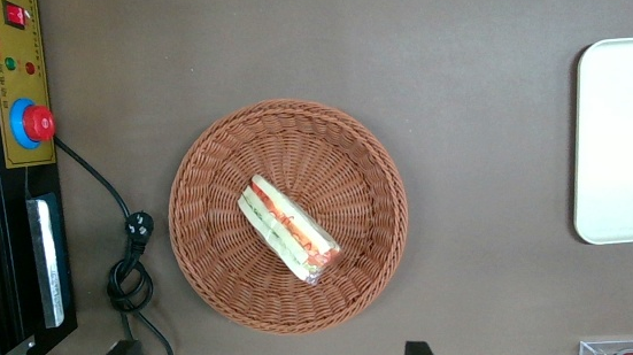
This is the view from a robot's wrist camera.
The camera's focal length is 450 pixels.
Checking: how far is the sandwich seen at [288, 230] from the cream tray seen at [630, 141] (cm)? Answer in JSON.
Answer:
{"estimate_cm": 46.6}
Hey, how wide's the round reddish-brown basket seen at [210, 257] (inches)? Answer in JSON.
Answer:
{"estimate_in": 11.4}
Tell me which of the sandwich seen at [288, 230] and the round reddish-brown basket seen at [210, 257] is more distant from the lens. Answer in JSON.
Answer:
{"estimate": "round reddish-brown basket"}
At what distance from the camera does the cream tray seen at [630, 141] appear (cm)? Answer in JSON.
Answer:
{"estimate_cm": 58.3}
